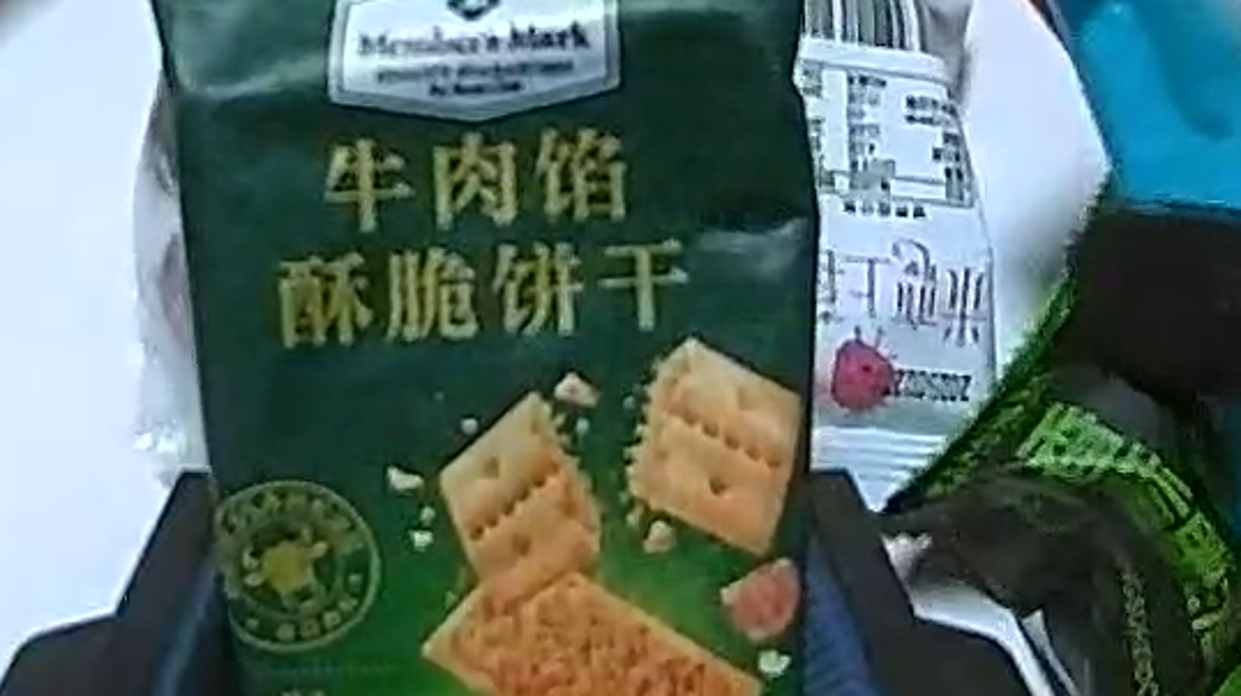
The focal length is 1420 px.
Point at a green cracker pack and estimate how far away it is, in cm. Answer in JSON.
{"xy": [501, 356], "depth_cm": 10.2}
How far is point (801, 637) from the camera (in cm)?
10.2
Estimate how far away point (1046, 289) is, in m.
0.183
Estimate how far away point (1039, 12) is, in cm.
20.7
